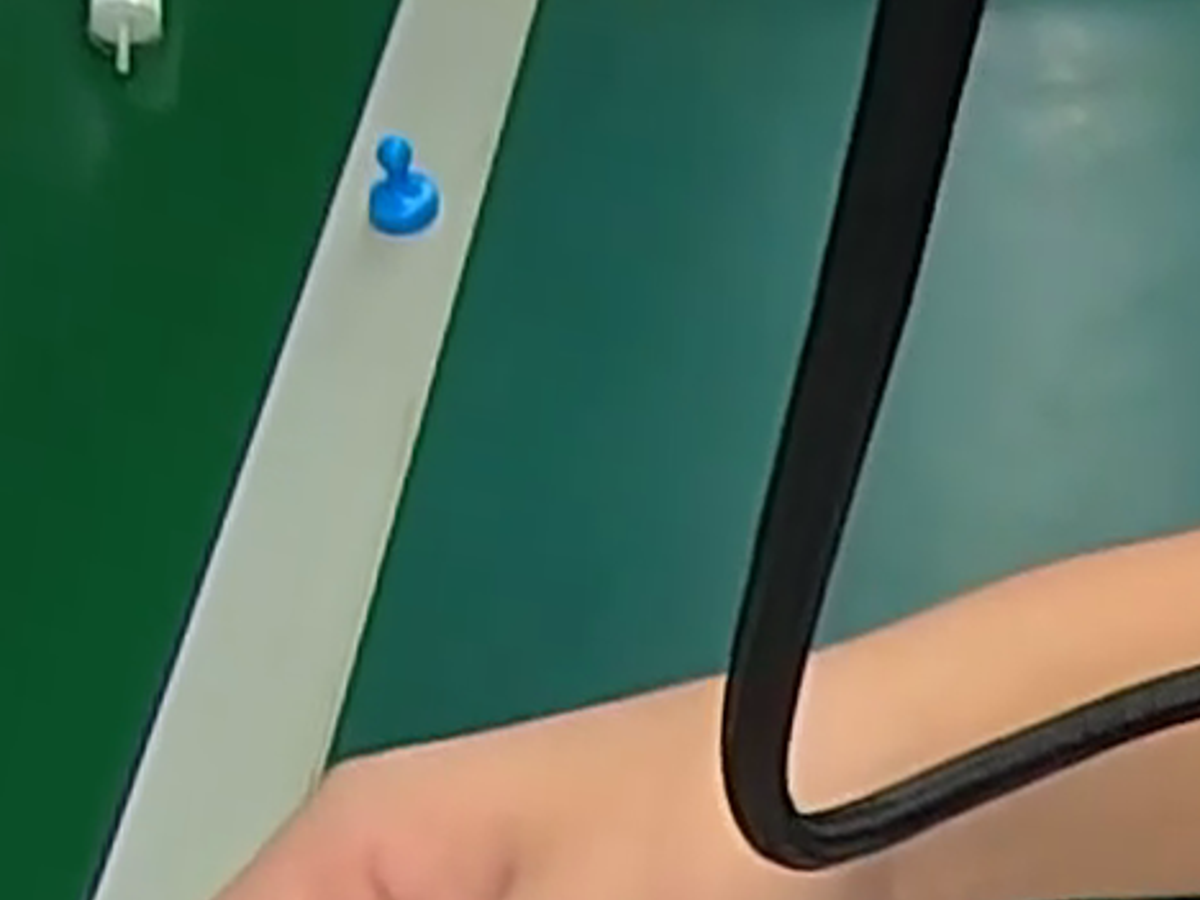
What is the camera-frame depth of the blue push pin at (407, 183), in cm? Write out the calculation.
Opposite edges: (397, 133), (397, 238)
Real size across the view ≈ 2.8 cm
Size in the image = 238 − 133 = 105 px
Focal length ≈ 1940 px
Depth = focal length × real size / size in the image = 1940 × 2.8 / 105 = 51.7 cm
